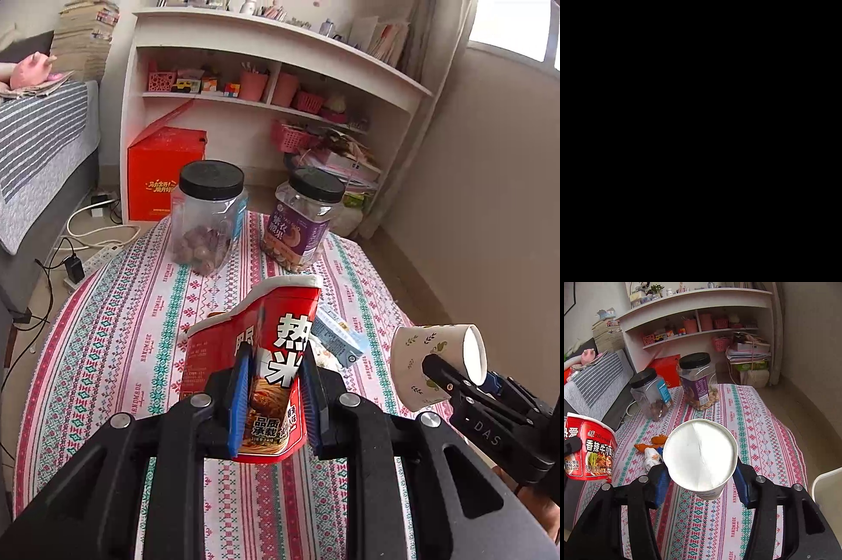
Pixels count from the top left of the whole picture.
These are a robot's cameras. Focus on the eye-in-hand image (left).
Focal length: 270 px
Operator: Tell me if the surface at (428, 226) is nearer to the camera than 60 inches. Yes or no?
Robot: Yes.
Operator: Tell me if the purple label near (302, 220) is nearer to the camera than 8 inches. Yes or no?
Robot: No.
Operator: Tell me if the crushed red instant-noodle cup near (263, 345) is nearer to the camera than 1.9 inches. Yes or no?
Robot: No.
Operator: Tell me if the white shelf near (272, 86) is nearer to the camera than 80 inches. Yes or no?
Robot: Yes.
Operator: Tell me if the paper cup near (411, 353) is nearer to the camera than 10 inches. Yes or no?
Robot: Yes.
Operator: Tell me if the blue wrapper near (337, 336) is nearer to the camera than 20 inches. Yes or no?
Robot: Yes.
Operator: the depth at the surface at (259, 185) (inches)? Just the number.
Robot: 50.2
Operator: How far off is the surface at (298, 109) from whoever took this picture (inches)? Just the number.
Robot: 36.8
